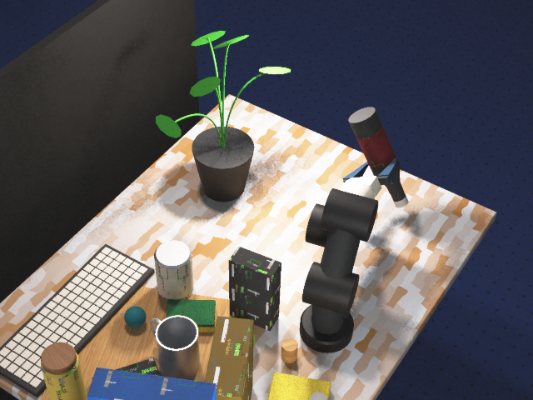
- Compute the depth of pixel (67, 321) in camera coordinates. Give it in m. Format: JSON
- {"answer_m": 1.8}
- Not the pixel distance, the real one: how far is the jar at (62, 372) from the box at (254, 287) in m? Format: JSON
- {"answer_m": 0.4}
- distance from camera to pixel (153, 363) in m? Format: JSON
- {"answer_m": 1.7}
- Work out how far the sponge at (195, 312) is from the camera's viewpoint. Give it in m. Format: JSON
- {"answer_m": 1.8}
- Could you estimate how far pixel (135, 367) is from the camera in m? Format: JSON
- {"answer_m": 1.7}
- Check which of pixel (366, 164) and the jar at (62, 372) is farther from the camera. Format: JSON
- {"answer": "pixel (366, 164)"}
